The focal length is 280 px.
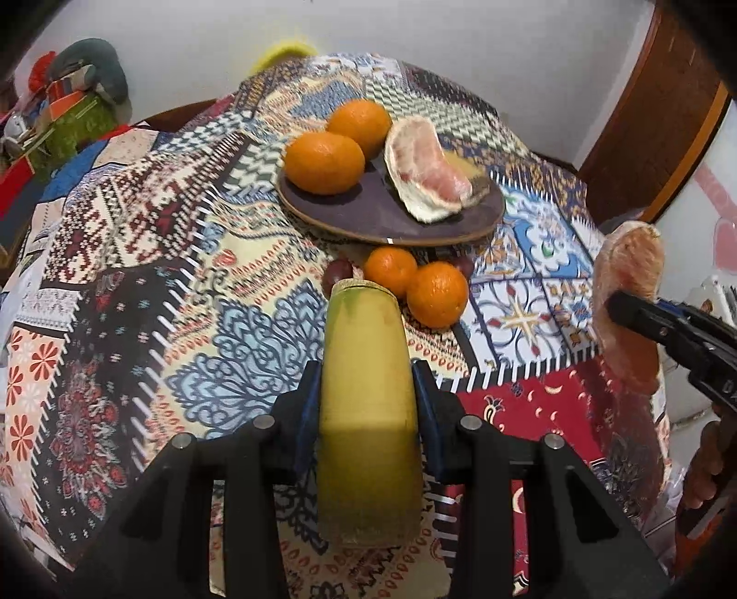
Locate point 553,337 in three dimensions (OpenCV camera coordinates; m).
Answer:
(0.127, 0.028, 0.165)

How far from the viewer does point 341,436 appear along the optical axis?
85mm

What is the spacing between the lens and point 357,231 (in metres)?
0.172

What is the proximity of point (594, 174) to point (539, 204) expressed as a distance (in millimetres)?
2052

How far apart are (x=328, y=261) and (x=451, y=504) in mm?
159

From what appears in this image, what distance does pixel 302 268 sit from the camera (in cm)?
17.5

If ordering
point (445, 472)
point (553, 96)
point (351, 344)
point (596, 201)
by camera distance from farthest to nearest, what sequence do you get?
point (596, 201) → point (553, 96) → point (351, 344) → point (445, 472)

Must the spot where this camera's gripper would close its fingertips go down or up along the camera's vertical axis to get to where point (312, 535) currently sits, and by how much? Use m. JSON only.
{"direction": "down", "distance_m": 0.066}

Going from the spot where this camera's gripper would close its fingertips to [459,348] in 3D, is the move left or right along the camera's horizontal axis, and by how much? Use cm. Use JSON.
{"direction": "right", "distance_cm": 5.1}

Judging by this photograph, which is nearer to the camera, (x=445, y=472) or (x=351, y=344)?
(x=445, y=472)

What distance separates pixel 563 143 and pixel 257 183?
2.298m

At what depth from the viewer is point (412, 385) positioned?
0.104 meters

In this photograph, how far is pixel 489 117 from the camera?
18.92 inches

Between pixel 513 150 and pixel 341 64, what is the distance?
35.2 centimetres

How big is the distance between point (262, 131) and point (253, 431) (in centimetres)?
33.8

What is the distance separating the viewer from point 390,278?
16.2cm

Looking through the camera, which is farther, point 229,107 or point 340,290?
point 229,107

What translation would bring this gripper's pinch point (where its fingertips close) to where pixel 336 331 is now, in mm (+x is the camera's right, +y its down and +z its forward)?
(-13, -21, -15)

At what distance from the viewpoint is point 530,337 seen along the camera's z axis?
163 millimetres

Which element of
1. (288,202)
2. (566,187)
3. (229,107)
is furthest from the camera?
(229,107)

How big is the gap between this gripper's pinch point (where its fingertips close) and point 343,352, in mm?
29

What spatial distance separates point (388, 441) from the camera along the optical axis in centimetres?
8.3

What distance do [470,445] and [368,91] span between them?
1.654 ft

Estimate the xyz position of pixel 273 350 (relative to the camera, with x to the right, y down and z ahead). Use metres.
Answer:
(-0.050, 0.028, 0.141)

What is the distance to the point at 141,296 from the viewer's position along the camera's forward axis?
0.133 meters

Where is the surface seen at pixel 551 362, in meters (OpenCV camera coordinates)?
(0.118, 0.042, 0.153)

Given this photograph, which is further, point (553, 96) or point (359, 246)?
point (553, 96)
